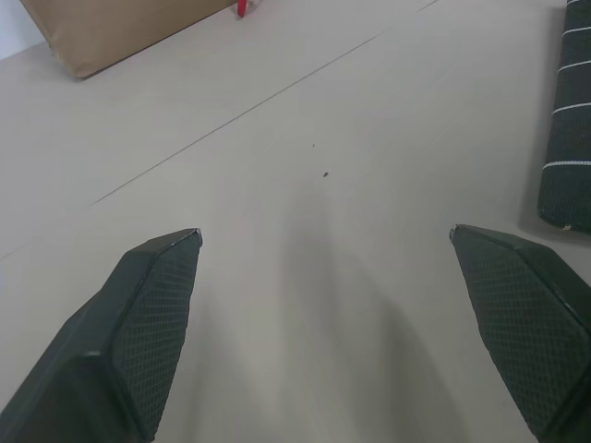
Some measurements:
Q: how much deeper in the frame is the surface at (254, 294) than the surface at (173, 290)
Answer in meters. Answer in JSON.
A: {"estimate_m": 0.072}
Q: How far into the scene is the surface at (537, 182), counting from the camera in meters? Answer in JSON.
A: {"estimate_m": 0.167}
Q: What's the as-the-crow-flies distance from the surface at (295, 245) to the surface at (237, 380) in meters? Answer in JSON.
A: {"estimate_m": 0.061}
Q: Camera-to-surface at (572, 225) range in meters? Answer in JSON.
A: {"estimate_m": 0.135}
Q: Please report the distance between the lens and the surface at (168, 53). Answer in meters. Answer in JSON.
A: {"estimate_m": 0.338}
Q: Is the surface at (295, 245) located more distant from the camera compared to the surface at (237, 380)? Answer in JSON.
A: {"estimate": true}
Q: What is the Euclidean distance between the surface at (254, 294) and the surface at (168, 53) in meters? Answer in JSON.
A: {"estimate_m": 0.284}
